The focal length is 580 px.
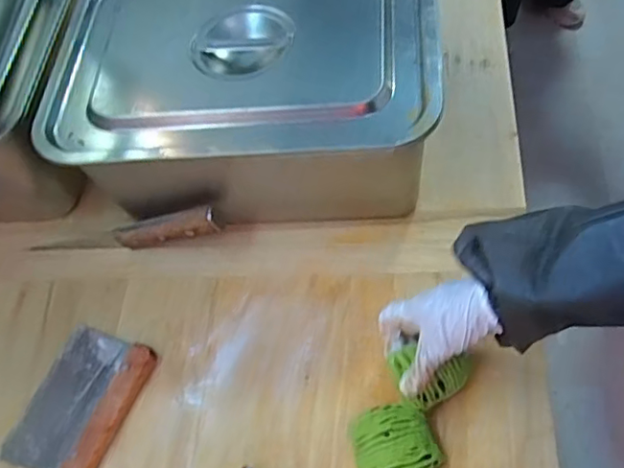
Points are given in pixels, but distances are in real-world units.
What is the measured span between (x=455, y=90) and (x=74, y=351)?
1.735ft

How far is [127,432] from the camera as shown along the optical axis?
1.873 ft

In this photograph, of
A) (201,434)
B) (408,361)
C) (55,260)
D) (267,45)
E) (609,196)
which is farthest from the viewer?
(609,196)

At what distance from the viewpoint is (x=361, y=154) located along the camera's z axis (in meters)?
0.536

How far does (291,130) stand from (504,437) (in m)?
0.345

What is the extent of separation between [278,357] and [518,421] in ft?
0.788

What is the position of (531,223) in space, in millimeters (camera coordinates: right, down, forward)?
(179, -8, 457)

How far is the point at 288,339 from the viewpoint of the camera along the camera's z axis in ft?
1.917

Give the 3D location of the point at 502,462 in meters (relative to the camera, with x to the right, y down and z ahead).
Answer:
(0.173, 0.207, 0.494)

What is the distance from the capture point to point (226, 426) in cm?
55.5

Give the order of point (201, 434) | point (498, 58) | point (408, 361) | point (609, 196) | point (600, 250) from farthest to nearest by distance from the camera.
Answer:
point (609, 196)
point (498, 58)
point (201, 434)
point (408, 361)
point (600, 250)

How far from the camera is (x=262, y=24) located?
63.2 centimetres

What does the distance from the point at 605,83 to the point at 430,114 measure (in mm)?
1589

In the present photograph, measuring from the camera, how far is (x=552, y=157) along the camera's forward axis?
1.657 m

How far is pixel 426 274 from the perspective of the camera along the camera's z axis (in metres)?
0.610

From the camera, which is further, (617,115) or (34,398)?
(617,115)

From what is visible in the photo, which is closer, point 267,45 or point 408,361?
point 408,361

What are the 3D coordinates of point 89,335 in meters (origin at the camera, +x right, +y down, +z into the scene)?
(-0.231, 0.108, 0.634)

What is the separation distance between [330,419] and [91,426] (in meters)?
0.227

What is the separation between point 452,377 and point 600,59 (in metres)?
1.739

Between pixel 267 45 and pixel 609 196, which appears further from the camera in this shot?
pixel 609 196

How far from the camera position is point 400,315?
50.8cm

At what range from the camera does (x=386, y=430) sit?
0.500 meters
